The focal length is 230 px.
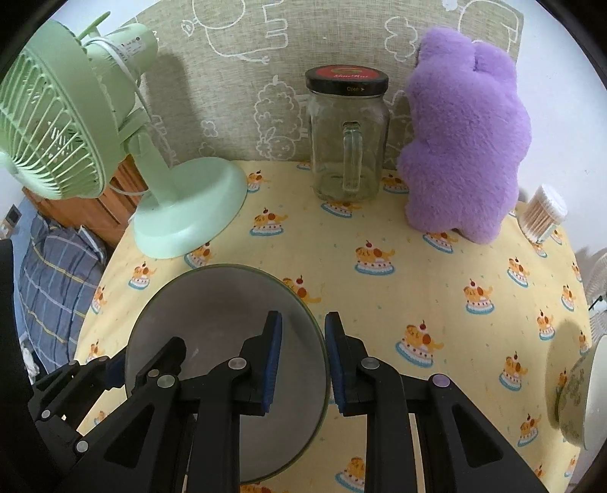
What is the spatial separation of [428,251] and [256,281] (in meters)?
0.171

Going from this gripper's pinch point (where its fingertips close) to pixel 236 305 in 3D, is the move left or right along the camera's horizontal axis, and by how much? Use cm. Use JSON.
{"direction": "left", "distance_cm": 3.9}

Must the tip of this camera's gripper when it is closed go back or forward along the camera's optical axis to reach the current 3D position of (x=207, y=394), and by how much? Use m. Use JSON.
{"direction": "back", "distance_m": 0.069}

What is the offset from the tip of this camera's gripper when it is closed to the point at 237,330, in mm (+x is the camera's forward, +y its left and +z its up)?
(4, 40, -6)

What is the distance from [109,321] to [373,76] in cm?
35.6

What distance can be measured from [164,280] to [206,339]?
12.0 cm

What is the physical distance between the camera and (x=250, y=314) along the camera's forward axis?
5.16 inches

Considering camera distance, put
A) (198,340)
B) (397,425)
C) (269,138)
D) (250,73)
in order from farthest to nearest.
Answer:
1. (269,138)
2. (250,73)
3. (198,340)
4. (397,425)

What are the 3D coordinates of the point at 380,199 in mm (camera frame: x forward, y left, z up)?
(247, -89, 69)

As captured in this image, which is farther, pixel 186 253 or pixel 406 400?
pixel 186 253

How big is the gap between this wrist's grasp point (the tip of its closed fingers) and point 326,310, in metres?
0.062

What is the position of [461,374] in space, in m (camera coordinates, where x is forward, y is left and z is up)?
(0.144, -0.133, -0.095)

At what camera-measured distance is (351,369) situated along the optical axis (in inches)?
3.00

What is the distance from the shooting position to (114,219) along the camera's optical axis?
531 mm

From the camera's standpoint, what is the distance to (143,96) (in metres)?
0.220

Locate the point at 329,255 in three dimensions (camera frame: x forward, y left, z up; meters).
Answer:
(0.215, -0.025, 0.004)

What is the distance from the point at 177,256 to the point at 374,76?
0.856 ft

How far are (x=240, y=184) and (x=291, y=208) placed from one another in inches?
2.91

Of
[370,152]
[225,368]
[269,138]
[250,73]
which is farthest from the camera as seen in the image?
[269,138]

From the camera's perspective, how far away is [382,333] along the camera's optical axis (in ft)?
0.568

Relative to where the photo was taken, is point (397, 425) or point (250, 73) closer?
point (397, 425)

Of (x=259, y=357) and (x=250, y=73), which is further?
(x=250, y=73)

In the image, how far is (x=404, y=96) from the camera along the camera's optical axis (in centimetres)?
19.2

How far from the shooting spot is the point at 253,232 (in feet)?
0.779

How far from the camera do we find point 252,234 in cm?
23.6

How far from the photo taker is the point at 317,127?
17.3 cm

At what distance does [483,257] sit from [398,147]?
167mm
